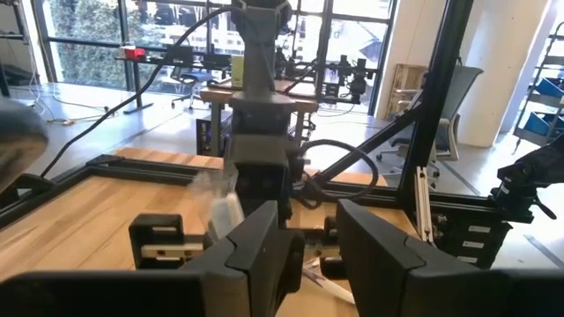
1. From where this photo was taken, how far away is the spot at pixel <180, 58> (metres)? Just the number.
3.730
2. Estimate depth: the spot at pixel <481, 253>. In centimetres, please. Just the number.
64.8
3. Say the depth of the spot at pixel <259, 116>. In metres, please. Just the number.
0.262
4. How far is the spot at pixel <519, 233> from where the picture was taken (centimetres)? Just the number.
215.0
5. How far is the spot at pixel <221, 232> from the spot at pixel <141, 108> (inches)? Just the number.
192.4
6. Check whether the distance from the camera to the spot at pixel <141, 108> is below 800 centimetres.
yes
